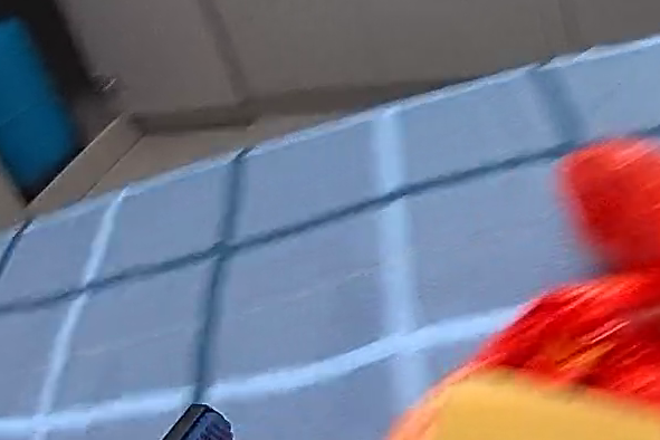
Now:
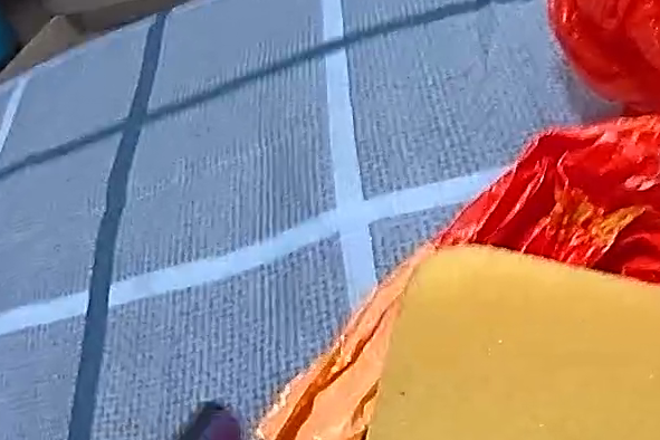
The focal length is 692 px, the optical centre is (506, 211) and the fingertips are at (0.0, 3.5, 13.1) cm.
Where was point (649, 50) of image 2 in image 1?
[629, 223]
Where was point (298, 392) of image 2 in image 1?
out of view
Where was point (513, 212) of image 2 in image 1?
[523, 346]
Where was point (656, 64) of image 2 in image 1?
[633, 233]
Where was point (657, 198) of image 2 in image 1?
[622, 337]
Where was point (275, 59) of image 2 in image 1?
[343, 204]
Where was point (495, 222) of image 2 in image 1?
[512, 352]
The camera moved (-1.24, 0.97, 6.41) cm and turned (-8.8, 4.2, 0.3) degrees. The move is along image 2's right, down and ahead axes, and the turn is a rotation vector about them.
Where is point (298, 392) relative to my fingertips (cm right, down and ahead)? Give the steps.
Match in image 1: out of view, so can't triangulate
Depth: about 13.6 cm
Right of the camera: about -4.3 cm
Down from the camera: about 3.8 cm
From the fingertips = (right, down, depth) - fingertips = (-4.3, 3.8, 13.6) - (0.0, 3.5, 13.1) = (-4.3, 0.3, 0.5) cm
Would closing now pinch that exact spot? maybe
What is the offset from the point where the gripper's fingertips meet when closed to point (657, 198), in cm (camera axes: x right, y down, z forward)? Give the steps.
Match in image 1: (622, 337)
Lens distortion: small
Without the rotation = (622, 337) rotated by (8.8, -4.2, -0.3) degrees = (569, 228)
Parallax in x = 569 - 657 = -88 px
Pixels from centre = 569 - 506 = 63 px
Depth = (focal length * move right - pixels from centre * move ahead) / parallax = (692 * (-1.24) - 63 * 6.41) / (-88) = (-858.08 - 403.83) / (-88) = -1261.91 / (-88) = 14.3 cm
Right of the camera = (x - centre x) * depth / focal length = (657 - 506) * 14.3 / 692 = 3.1 cm
Down from the camera = (y - centre y) * depth / focal length = (198 - 211) * 14.3 / 692 = -0.3 cm
From the fingertips = (right, down, depth) - fingertips = (3.1, -0.3, 14.3) - (0.0, 3.5, 13.1) = (3.1, -3.8, 1.2) cm
Would closing now pinch that exact spot? no
